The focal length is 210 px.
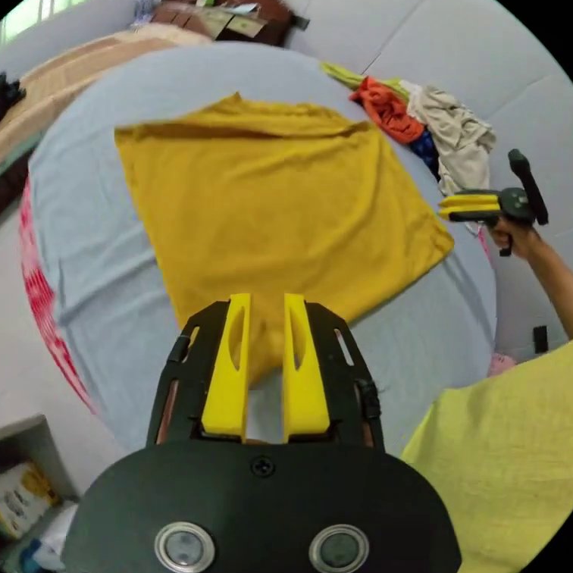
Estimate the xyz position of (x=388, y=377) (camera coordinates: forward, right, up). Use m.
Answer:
(0.314, 0.171, -0.146)

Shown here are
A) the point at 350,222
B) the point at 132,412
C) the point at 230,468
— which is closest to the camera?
the point at 230,468

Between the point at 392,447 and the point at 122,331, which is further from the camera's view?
the point at 392,447

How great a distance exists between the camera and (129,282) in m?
0.211

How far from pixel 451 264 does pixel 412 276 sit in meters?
0.228

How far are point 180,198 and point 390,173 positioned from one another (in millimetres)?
492

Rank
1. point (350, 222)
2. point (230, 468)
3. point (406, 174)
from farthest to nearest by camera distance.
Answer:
point (406, 174)
point (350, 222)
point (230, 468)

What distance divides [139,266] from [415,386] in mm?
483

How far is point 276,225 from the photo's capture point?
298 mm

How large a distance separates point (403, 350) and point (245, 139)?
0.462m

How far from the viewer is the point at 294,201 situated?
12.71 inches

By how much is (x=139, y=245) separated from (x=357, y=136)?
21.88 inches

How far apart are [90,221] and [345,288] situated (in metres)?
0.377

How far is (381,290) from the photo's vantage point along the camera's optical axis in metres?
0.340

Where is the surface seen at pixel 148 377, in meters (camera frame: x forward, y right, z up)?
(0.194, -0.153, -0.100)

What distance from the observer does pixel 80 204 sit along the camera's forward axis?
204 millimetres

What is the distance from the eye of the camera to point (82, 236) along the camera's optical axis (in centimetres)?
19.7

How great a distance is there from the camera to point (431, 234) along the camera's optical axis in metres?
0.467

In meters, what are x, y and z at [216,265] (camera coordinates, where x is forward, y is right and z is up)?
(0.250, -0.084, 0.026)

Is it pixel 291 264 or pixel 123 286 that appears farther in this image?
pixel 291 264

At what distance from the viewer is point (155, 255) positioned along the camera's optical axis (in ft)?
0.748

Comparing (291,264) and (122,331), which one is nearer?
(122,331)

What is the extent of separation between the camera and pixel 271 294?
268 mm
